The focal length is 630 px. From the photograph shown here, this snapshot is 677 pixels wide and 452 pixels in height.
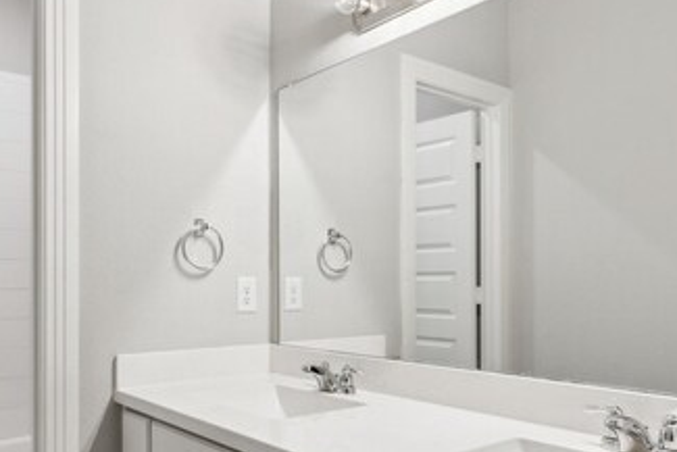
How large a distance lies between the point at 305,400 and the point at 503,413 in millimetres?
551

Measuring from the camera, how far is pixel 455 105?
1.59 m

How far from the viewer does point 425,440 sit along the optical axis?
117cm

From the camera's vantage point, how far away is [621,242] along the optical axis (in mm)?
1243

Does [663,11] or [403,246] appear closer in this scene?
[663,11]

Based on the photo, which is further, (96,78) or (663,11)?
(96,78)

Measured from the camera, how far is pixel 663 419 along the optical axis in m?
1.05

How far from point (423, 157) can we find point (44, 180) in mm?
1007

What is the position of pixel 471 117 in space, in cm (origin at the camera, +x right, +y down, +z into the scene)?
(32, -25, 154)

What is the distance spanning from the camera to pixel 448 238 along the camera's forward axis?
159cm

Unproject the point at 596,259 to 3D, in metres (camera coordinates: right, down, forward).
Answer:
(0.52, 0.07, 1.28)

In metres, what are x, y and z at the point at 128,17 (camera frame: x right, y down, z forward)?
(-0.61, -0.60, 1.89)

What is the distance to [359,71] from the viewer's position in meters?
1.89

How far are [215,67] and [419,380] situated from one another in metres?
1.19

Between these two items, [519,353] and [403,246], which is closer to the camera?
[519,353]

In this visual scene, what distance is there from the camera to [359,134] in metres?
1.89

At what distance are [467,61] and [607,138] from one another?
1.39 feet

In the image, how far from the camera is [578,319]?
4.28 feet

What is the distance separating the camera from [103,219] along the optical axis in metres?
1.79

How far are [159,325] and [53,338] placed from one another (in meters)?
0.31

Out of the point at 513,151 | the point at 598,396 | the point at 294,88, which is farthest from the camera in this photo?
the point at 294,88

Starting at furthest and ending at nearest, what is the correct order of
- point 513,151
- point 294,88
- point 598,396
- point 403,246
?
point 294,88
point 403,246
point 513,151
point 598,396

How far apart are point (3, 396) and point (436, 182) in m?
2.36
